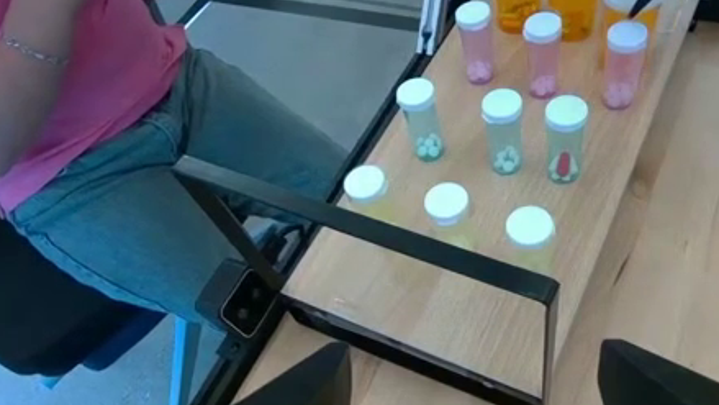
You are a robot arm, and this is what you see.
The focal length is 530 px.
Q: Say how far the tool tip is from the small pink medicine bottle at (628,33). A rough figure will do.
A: The gap from the gripper tips to the small pink medicine bottle at (628,33) is around 337 mm.
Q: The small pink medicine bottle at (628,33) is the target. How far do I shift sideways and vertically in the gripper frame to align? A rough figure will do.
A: Aligning the claw with the small pink medicine bottle at (628,33) in the gripper's frame takes 121 mm to the right and 84 mm up.
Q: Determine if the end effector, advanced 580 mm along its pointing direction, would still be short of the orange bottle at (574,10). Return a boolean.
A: false
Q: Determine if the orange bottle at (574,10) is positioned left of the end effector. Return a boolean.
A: false
